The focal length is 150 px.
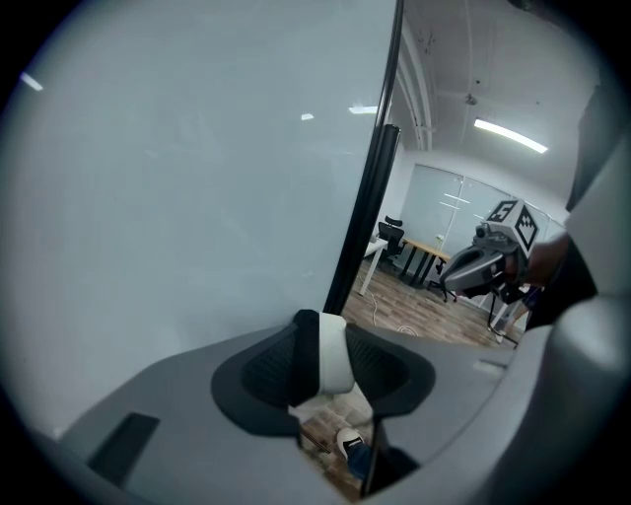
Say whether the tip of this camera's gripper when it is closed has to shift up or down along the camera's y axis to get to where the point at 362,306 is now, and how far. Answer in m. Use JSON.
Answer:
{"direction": "down", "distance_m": 0.608}

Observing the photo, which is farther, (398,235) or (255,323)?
(398,235)

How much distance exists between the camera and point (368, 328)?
0.290ft

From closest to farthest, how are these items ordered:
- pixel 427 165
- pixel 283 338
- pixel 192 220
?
1. pixel 192 220
2. pixel 283 338
3. pixel 427 165

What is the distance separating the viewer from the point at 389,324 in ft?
4.925

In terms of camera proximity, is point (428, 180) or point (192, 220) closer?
point (192, 220)

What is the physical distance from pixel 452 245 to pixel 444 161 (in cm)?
169.6

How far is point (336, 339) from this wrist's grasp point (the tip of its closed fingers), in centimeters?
1.8

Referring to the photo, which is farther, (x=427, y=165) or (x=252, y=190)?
(x=427, y=165)

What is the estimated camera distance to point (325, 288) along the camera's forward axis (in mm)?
164

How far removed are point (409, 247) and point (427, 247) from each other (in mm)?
343

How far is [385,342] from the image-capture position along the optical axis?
6.5 centimetres

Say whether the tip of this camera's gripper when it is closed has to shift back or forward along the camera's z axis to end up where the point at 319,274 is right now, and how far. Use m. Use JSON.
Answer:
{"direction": "forward", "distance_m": 0.030}

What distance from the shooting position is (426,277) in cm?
260.2

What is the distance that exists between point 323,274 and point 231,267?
94 millimetres

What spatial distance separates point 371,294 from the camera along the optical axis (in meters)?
1.937

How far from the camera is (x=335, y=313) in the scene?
19.9 centimetres

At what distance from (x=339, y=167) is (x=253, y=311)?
11.7cm

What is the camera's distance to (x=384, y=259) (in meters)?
2.805

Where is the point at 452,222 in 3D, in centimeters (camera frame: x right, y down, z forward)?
(262.5, -56.2, 229.1)

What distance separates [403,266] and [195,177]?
10.731 feet

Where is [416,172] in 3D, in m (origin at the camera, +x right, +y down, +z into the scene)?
(2.066, -1.647, 2.549)

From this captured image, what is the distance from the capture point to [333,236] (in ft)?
0.433

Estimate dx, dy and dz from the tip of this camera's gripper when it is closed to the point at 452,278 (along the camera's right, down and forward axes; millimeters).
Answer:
(192, -13, 65)

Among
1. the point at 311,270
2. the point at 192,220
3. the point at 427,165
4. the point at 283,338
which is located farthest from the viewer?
the point at 427,165

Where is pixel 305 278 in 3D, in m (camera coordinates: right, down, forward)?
(-0.010, 0.023, 0.123)

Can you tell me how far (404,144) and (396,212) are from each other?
1472mm
